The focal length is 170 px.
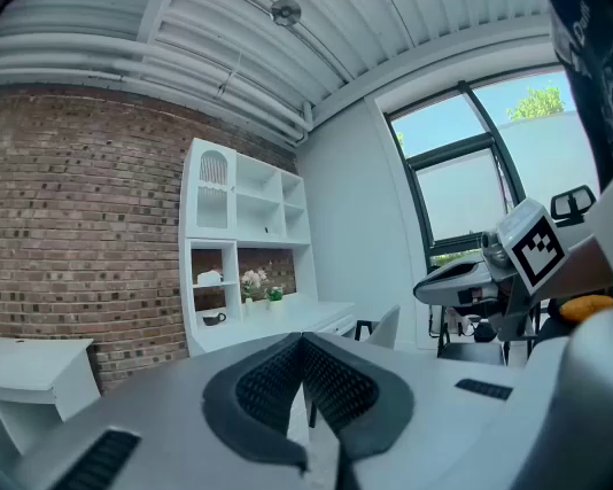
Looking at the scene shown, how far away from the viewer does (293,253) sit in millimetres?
1655

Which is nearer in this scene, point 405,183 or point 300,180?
point 405,183

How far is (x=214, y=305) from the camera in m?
1.092

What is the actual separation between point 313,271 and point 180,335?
3.675ft

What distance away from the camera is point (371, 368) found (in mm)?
63

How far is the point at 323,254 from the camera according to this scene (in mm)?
1716

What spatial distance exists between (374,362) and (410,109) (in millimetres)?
2279

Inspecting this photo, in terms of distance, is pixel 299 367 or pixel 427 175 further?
pixel 427 175

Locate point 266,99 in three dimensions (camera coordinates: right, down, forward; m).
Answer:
(-0.336, -1.289, 1.245)

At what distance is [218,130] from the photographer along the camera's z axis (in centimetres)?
134.7

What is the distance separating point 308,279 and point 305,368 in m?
1.449

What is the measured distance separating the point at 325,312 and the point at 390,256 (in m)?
0.724

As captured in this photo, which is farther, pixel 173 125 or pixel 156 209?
pixel 173 125

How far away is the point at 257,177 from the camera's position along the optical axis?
1.406 metres

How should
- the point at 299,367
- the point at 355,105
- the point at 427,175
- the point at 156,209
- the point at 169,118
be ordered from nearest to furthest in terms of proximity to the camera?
the point at 299,367
the point at 156,209
the point at 169,118
the point at 427,175
the point at 355,105

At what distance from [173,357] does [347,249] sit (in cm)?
157.7

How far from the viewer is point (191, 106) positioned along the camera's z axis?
1132mm

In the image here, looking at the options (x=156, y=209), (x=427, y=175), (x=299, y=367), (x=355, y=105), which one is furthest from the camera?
(x=355, y=105)

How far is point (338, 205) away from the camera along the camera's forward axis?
1652 millimetres

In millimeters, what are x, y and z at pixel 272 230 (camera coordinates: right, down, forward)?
(-272, -121, 1371)

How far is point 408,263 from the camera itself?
1257 mm

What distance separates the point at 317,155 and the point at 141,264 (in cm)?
191.1

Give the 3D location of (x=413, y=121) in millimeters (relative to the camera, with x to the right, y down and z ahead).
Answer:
(1122, -1292, 1427)
